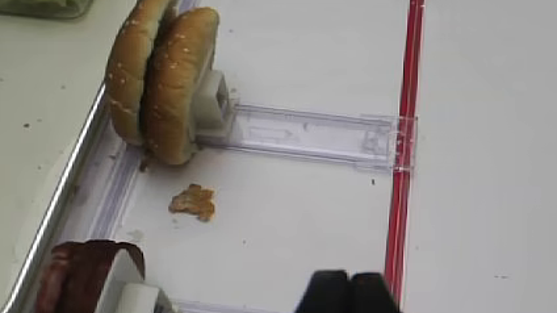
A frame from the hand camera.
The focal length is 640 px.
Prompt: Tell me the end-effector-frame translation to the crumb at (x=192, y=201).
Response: 0.073m to the left, 0.067m down, 0.166m forward.

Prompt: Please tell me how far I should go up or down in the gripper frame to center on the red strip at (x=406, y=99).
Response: 0.035m down.

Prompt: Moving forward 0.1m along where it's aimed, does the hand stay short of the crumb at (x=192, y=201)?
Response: Yes.

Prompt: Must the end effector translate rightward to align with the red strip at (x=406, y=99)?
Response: Yes.

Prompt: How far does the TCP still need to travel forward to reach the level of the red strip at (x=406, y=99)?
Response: 0.220m.

